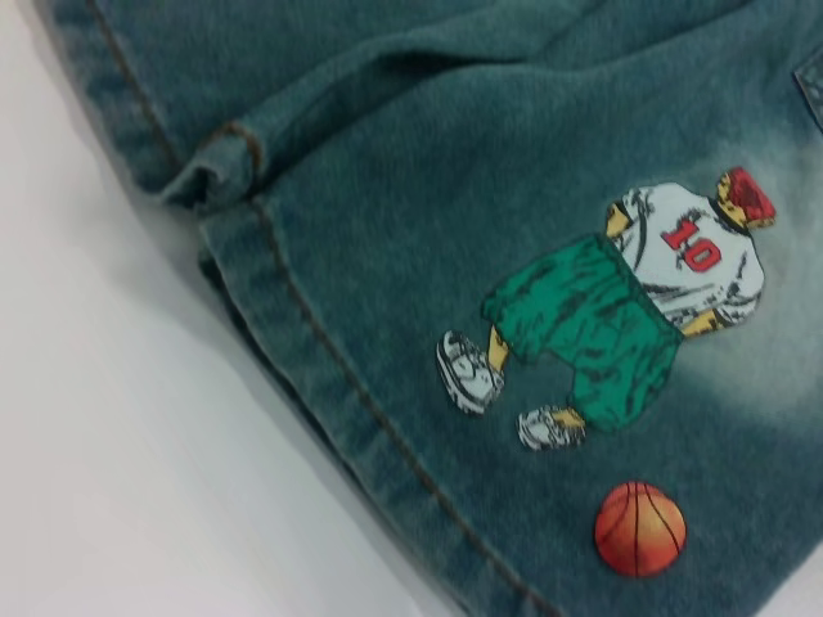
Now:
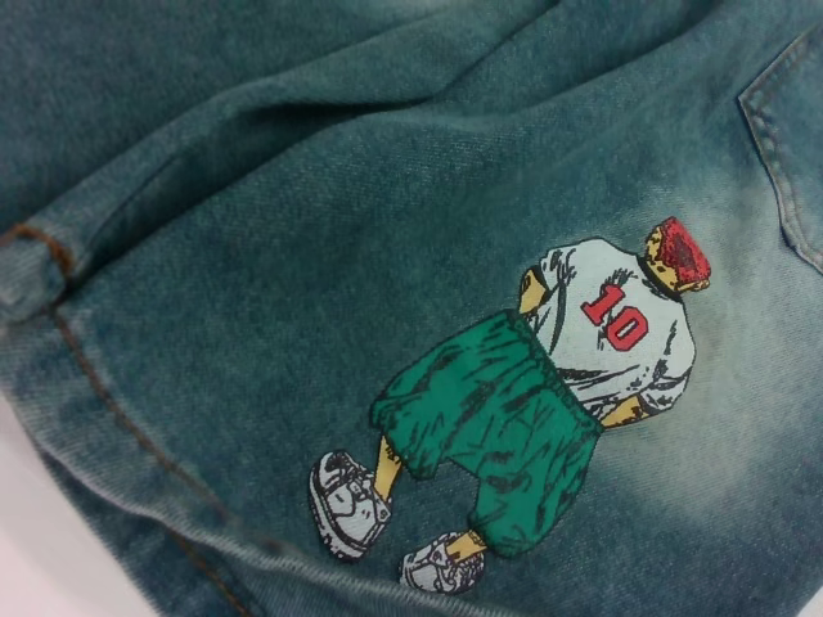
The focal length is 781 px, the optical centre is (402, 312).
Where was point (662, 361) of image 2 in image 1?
[735, 283]
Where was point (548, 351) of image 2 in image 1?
[632, 268]
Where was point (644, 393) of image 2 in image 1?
[719, 308]
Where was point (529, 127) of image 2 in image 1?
[614, 74]
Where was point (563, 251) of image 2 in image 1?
[642, 190]
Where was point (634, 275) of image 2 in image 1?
[706, 214]
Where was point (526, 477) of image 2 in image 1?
[616, 371]
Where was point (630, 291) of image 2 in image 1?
[703, 226]
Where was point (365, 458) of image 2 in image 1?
[479, 340]
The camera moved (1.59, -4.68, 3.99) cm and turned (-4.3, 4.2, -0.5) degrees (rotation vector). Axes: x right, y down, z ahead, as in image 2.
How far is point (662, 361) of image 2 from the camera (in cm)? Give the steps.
In image 1: (735, 283)
Lens distortion: small
Without the rotation = (735, 283) rotated by (4.3, -4.2, 0.5) degrees = (671, 228)
Shift in y = 228 - 361 = -133 px
Pixels from centre = 228 - 312 = -84 px
Depth = (focal length * move down - pixels from centre * move ahead) / shift = (781 * (-4.68) - (-84) * 3.99) / (-133) = (-3655.08 - (-335.16)) / (-133) = -3319.92 / (-133) = 25.0 cm
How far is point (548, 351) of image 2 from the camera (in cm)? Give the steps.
In image 1: (632, 268)
Lens distortion: small
Without the rotation = (632, 268) rotated by (4.3, -4.2, 0.5) degrees = (573, 212)
Shift in y = 212 - 351 = -139 px
Pixels from centre = 212 - 312 = -100 px
Depth = (focal length * move down - pixels from centre * move ahead) / shift = (781 * (-4.68) - (-100) * 3.99) / (-139) = (-3655.08 - (-399)) / (-139) = -3256.08 / (-139) = 23.4 cm
